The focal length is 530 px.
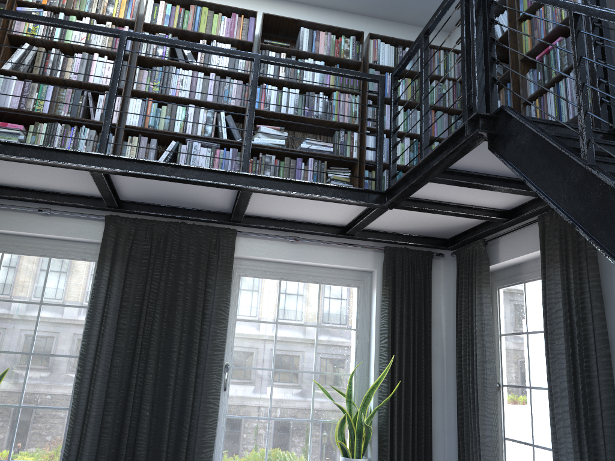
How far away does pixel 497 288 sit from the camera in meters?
3.91

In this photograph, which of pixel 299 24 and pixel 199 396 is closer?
pixel 199 396

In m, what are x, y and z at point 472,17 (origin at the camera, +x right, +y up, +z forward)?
(0.77, 0.89, 2.48)

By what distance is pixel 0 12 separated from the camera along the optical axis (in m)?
3.16

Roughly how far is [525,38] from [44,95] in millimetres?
3234

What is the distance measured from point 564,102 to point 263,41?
8.57 feet

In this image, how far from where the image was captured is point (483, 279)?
3.71m

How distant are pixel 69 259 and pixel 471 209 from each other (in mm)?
2855

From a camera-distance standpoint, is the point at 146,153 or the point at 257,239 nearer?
the point at 146,153

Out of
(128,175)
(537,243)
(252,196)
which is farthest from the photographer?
(252,196)

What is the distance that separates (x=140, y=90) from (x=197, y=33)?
26.2 inches

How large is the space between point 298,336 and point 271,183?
1.42 meters

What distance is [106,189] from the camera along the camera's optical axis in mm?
3422

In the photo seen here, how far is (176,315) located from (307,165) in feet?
4.81

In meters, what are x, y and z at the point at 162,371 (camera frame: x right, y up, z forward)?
(-0.98, -1.10, 3.60)

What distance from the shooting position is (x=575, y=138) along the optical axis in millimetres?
2196

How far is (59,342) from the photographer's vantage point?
3726 millimetres

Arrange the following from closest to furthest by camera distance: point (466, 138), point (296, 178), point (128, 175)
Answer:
point (466, 138)
point (128, 175)
point (296, 178)

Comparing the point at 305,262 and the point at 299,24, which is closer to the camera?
the point at 305,262

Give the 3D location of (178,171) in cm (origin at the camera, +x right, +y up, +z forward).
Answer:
(-76, 22, 314)

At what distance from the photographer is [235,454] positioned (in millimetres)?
3772

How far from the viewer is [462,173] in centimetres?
291

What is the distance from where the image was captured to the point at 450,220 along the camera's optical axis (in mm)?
3830
